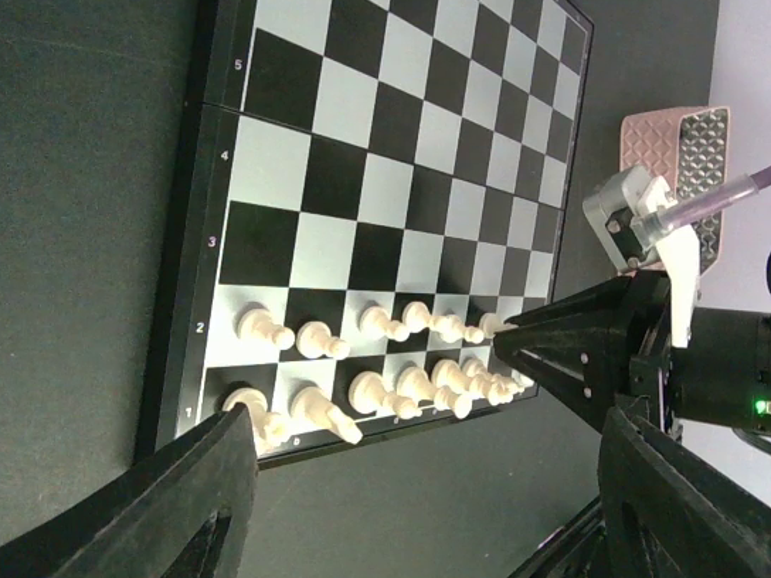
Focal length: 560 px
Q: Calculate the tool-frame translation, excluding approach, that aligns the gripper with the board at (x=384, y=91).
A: left 2.2 centimeters, up 2.8 centimeters
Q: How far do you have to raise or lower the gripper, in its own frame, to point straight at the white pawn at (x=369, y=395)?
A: down 10.3 centimeters
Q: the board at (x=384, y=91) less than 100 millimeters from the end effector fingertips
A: nope
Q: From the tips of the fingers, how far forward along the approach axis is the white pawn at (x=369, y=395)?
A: 13.4 centimeters
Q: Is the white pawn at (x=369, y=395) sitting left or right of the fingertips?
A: left
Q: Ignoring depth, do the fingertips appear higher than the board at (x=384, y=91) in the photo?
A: nope
